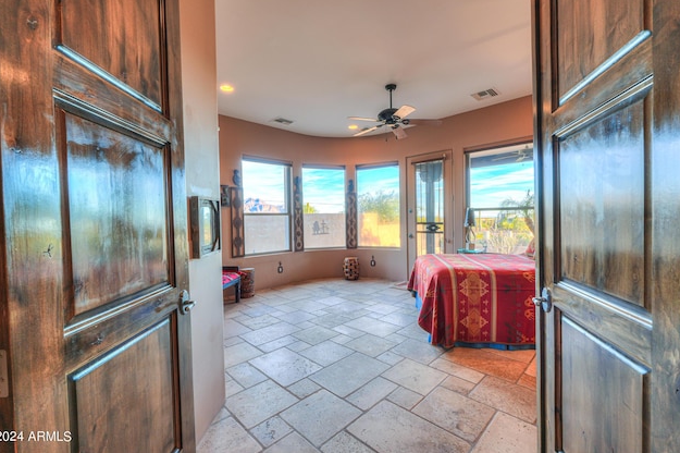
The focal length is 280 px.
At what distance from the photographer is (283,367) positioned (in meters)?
2.56

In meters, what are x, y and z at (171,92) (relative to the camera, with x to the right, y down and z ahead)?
(-0.73, -0.58, 1.23)

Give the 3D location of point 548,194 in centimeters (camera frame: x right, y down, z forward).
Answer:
(91, -14, 122)

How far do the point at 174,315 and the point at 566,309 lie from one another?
1.61 m

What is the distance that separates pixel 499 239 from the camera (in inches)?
190

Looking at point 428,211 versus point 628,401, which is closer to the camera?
point 628,401

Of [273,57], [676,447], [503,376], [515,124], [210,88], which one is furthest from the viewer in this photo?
[515,124]

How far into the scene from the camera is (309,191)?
20.2ft

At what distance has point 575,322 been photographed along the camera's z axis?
3.51 feet

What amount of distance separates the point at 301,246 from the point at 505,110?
4.41 meters

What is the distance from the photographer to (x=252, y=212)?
5.41 m

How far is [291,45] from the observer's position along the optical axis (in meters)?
2.93

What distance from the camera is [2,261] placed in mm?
546

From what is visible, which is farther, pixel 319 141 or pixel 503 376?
pixel 319 141

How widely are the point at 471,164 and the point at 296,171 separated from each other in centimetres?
336

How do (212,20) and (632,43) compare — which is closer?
(632,43)

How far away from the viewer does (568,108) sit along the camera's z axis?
3.49ft

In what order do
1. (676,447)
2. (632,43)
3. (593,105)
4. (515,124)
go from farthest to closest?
(515,124) > (593,105) > (632,43) > (676,447)

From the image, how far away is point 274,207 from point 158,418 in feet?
15.7

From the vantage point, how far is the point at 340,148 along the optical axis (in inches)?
247

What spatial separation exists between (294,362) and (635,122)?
272 centimetres

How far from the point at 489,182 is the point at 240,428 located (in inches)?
192

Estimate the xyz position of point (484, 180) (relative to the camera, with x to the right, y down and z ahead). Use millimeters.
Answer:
(2515, -802, 4908)
